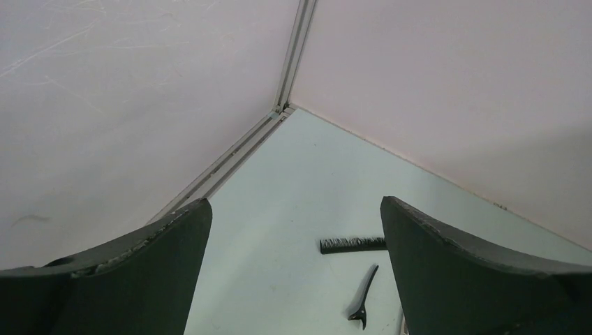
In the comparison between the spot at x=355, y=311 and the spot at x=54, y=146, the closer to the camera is the spot at x=54, y=146.
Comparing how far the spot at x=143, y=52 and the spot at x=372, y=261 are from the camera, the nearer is the spot at x=143, y=52.
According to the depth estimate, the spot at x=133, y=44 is 318 mm from the camera.
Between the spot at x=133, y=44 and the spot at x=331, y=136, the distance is 508 mm.
